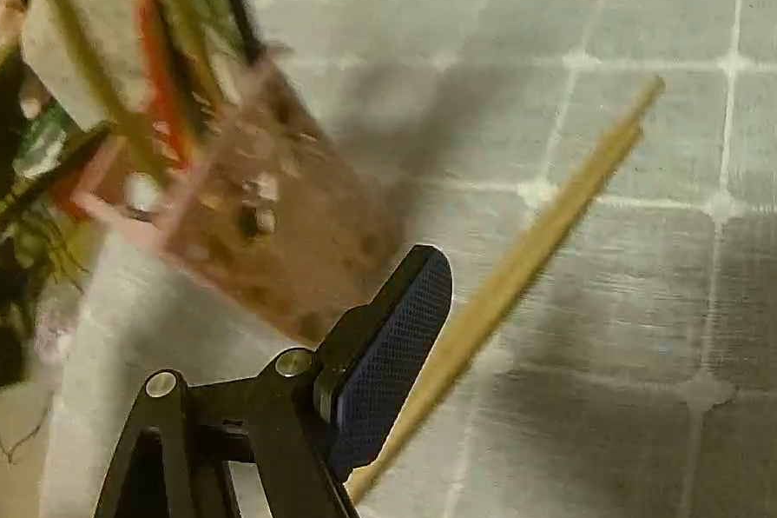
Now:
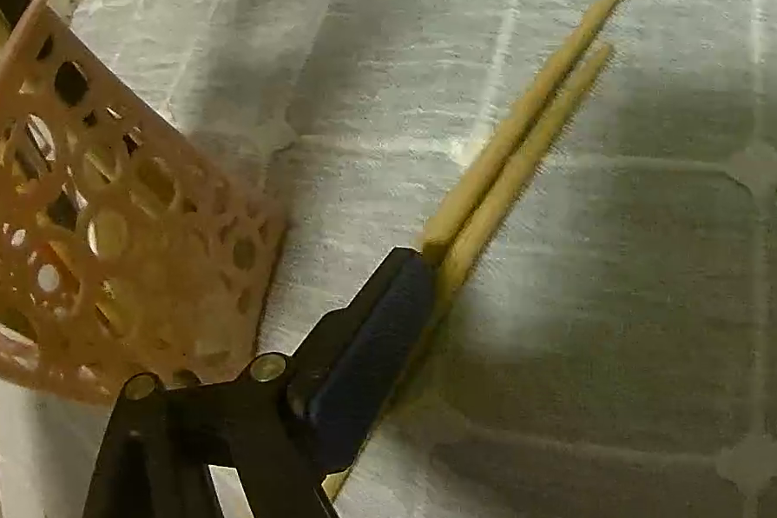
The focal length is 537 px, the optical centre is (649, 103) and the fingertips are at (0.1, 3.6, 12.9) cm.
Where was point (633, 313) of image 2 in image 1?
[631, 293]
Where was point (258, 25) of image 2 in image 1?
[376, 99]
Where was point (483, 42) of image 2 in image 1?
[545, 121]
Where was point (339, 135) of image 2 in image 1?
[441, 177]
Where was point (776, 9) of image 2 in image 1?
[744, 104]
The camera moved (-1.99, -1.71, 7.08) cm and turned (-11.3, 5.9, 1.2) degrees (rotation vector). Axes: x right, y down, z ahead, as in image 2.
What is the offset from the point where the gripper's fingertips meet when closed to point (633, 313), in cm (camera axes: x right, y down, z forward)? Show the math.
Match in image 1: (631, 293)
Lens distortion: small
With the camera's turn undone = (631, 293) rotated by (11.3, -5.9, -1.2) degrees = (580, 182)
Disparity in y = 182 - 313 = -131 px
Pixels from centre = 182 - 103 = 79 px
Depth = (focal length * move down - pixels from centre * move ahead) / disparity = (537 * (-1.71) - 79 * 7.08) / (-131) = (-918.27 - 559.32) / (-131) = -1477.59 / (-131) = 11.3 cm
Right of the camera: about -0.3 cm
Down from the camera: about 4.7 cm
Offset = (right, down, depth) - fingertips = (-0.3, 4.7, 11.3) - (0.1, 3.6, 12.9) = (-0.4, 1.1, -1.6) cm
Between the fingers? yes
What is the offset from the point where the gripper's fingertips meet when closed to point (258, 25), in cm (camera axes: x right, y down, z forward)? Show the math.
Match in image 1: (376, 99)
Lens distortion: too large to triangulate
Depth by eye: about 15.9 cm
Right of the camera: about -14.6 cm
Down from the camera: about -2.9 cm
Offset = (right, down, depth) - fingertips = (-14.6, -2.9, 15.9) - (0.1, 3.6, 12.9) = (-14.7, -6.5, 3.0) cm
Between the fingers? no
